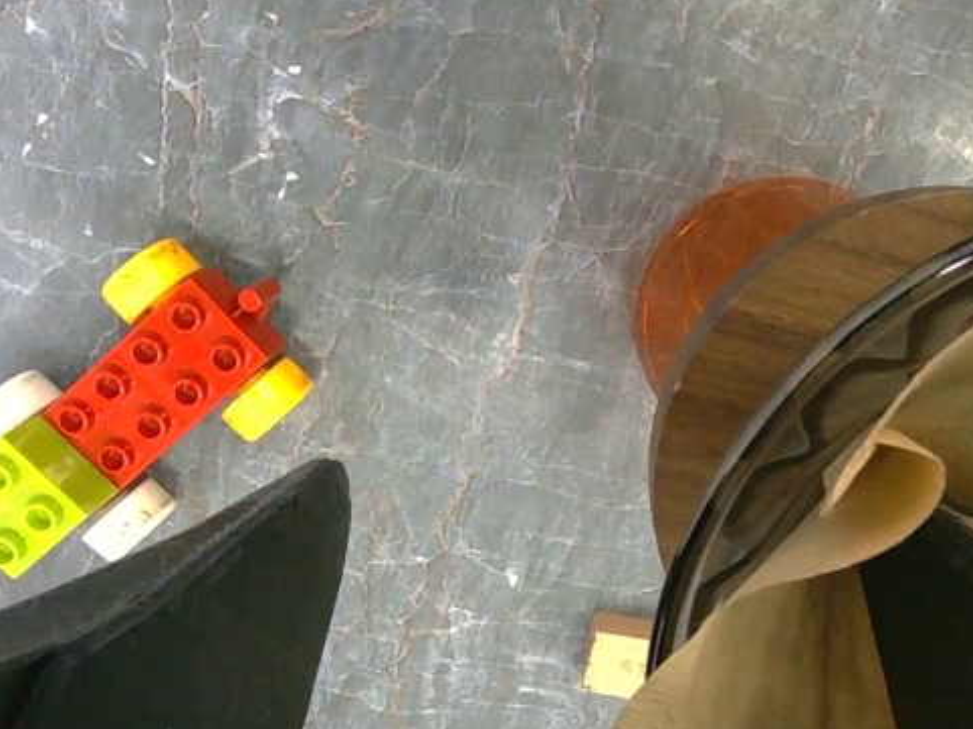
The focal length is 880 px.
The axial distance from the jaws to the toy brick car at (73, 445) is 2.6 in.
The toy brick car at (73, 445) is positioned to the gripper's left.
